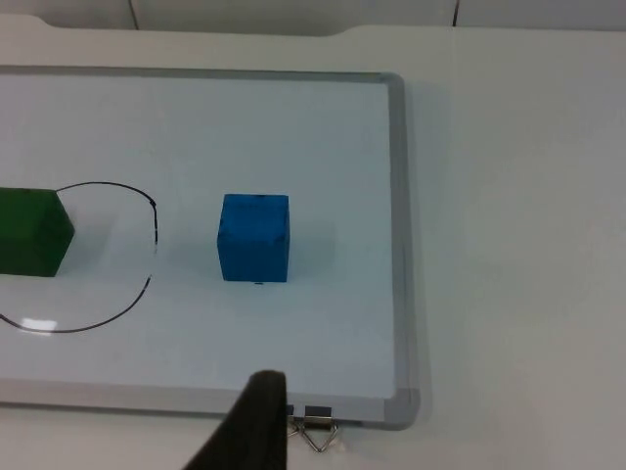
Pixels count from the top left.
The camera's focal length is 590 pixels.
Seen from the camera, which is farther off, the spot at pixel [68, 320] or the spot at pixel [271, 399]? The spot at pixel [68, 320].
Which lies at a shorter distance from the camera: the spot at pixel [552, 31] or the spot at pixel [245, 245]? The spot at pixel [245, 245].
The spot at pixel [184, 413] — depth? 40.5 centimetres.
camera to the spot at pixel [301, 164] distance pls 55.3 centimetres.
